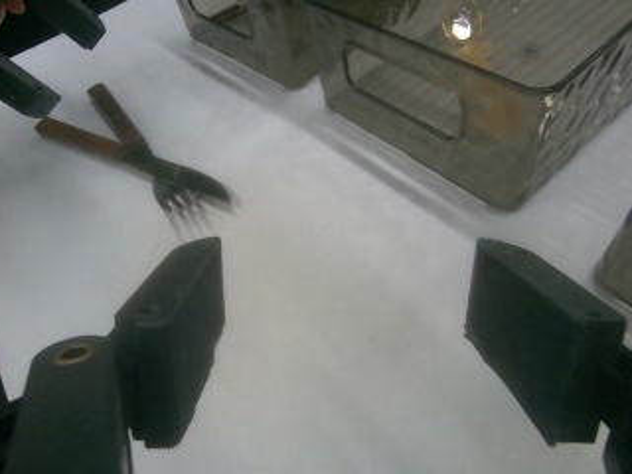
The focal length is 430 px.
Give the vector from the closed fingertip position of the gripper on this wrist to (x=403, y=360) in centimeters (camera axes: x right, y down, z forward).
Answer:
(3.2, 4.8, 7.8)

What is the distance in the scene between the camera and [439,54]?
19.1 cm

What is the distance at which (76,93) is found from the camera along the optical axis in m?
0.372

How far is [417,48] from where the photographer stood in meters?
0.196

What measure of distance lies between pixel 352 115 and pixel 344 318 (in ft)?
0.457

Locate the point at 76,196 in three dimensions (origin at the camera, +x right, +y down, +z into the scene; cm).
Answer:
(-16.6, -2.8, 29.2)

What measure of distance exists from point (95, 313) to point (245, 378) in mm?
98

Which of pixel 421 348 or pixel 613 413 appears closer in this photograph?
pixel 613 413

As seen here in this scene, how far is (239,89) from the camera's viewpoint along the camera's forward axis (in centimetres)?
33.4

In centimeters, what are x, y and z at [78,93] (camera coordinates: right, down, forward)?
(-20.9, -12.6, 37.1)

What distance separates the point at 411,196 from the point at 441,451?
0.131 meters

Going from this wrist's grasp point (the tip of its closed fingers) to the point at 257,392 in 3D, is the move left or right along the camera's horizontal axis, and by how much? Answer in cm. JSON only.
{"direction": "left", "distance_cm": 3.3}

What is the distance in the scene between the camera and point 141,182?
289 millimetres

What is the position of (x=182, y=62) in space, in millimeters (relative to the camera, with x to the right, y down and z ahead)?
(-117, -153, 373)

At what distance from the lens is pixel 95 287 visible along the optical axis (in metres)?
0.242

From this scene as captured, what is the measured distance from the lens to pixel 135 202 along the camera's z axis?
0.278 m

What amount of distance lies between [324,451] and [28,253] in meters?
0.222

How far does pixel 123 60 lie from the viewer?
39.2 cm

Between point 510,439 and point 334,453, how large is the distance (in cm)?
6.8

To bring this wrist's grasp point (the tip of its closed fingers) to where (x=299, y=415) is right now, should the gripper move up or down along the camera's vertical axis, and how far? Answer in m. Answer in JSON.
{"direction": "down", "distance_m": 0.070}

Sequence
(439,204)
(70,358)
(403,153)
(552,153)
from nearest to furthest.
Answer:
(70,358), (552,153), (439,204), (403,153)

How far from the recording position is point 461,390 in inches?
7.06

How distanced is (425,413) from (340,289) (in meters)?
0.069

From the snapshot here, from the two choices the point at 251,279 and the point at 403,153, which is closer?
the point at 251,279

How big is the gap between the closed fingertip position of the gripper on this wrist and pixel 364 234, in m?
0.123

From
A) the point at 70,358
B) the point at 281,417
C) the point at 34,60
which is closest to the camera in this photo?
the point at 70,358

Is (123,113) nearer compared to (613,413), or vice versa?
(613,413)
